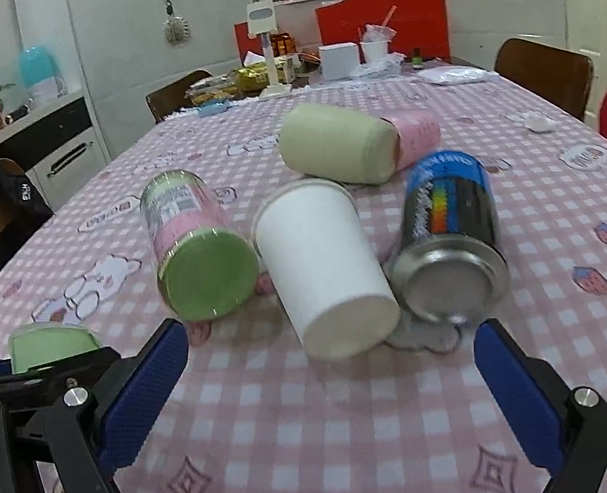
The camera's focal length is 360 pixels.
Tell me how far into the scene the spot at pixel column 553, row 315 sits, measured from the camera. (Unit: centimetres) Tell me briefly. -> Maybe 17.7 cm.
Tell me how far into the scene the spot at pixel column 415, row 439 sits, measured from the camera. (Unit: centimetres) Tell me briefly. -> Maybe 14.5 cm.
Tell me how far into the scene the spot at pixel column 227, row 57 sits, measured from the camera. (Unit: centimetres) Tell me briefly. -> Maybe 119.4 cm.
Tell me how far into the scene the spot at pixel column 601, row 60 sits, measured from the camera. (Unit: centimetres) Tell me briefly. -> Maybe 135.7 cm.
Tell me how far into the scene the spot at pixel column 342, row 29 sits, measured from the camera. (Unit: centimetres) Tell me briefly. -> Maybe 94.0 cm.
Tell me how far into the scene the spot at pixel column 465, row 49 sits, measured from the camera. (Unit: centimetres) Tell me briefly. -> Maybe 108.1 cm.
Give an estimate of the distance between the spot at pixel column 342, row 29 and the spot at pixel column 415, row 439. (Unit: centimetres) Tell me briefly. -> That's roughly 109.3 cm.
